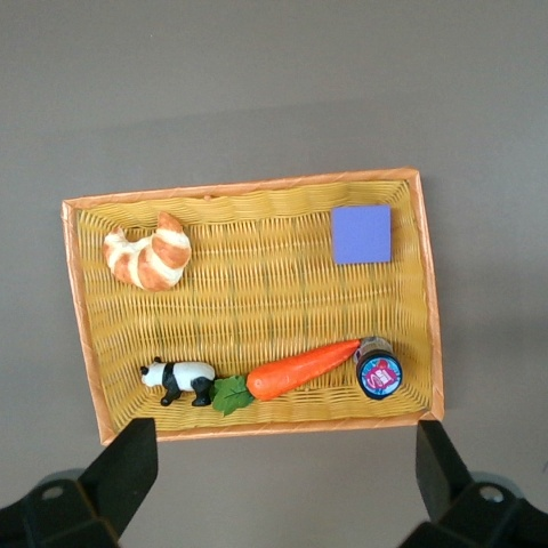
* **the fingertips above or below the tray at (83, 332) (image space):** below
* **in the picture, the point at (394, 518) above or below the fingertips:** below
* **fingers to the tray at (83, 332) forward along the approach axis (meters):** 0.325
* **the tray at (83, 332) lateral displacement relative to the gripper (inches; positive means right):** -9.7
